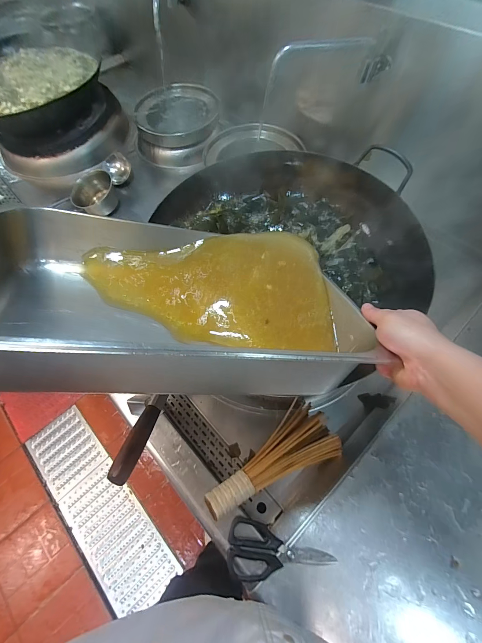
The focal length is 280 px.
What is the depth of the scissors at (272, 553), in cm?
51.1
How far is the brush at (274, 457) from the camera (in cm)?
56.8
